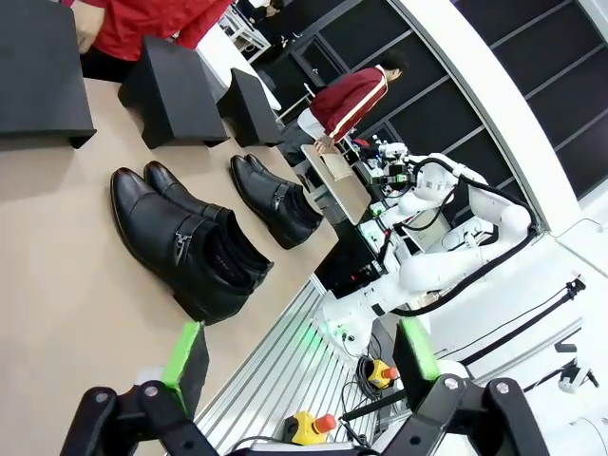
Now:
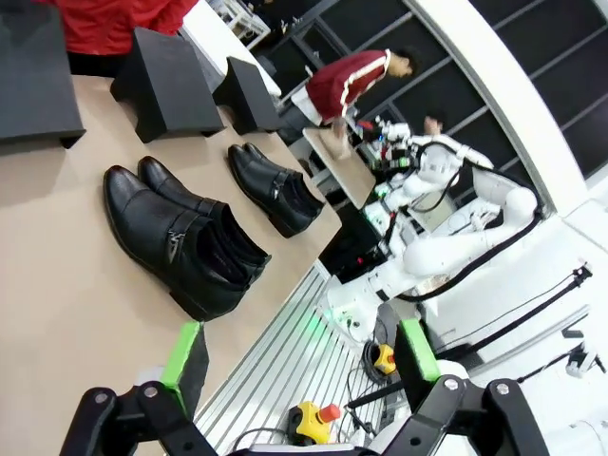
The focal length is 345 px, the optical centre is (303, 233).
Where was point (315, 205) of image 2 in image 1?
[315, 218]
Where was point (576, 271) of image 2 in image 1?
[569, 284]
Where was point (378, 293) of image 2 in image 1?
[374, 307]
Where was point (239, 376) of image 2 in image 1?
[237, 384]
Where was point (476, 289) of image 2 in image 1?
[469, 307]
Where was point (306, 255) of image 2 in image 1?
[304, 267]
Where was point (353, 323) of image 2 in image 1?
[348, 337]
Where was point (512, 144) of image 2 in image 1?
[507, 163]
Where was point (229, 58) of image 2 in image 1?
[233, 69]
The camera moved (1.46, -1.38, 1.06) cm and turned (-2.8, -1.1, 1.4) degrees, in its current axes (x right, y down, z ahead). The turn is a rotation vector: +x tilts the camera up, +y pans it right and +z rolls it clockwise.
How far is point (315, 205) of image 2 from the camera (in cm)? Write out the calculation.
Same point in image 1: (315, 218)
Lens distortion: small
Corrected for the turn = (315, 218) rotated by (2.8, 1.1, -1.4) degrees = (321, 201)
Shift in x = 321 - 315 = 6 px, too small to triangulate
Estimated depth ≈ 84.3 cm
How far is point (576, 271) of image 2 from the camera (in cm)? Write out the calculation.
Same point in image 1: (569, 284)
Lens distortion: too large to triangulate
Estimated depth ≈ 57.0 cm
